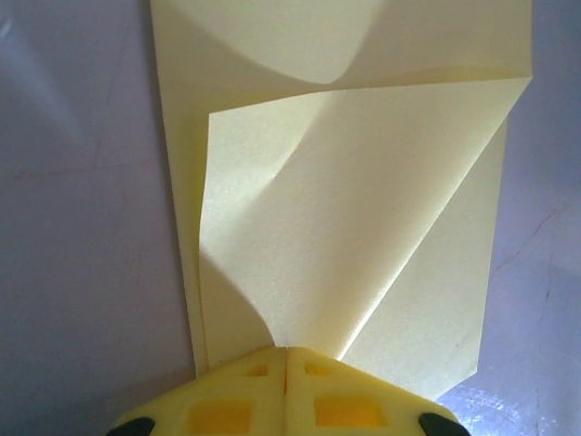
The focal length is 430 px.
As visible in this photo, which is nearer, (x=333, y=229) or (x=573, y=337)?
(x=333, y=229)

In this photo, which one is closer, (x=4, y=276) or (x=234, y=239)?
(x=4, y=276)

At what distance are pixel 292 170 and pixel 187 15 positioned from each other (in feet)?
0.109

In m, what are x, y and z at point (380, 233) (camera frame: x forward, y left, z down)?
(0.102, -0.021, 0.004)

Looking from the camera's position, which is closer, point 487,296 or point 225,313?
point 225,313

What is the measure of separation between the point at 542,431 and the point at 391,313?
0.146m

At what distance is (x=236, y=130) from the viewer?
0.243 feet

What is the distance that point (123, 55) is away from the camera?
0.200ft

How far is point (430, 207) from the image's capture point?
0.361 feet

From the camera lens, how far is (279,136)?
0.079 metres

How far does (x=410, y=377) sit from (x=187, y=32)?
0.110 m

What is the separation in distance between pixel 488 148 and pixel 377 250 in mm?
46

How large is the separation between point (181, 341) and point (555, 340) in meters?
0.169

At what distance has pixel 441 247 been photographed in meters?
0.118

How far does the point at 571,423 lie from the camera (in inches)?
8.70

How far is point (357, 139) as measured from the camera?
0.297 ft

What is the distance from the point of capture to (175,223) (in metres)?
0.072

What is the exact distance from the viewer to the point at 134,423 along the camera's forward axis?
6.1 centimetres

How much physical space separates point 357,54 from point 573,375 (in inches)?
7.96

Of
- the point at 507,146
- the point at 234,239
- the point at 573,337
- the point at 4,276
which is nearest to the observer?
the point at 4,276

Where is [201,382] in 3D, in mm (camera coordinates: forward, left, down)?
(75, 16, 29)

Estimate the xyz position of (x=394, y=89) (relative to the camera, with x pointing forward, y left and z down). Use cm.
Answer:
(9.3, -2.3, -2.8)

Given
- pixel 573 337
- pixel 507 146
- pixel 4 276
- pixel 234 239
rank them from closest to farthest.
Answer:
pixel 4 276
pixel 234 239
pixel 507 146
pixel 573 337
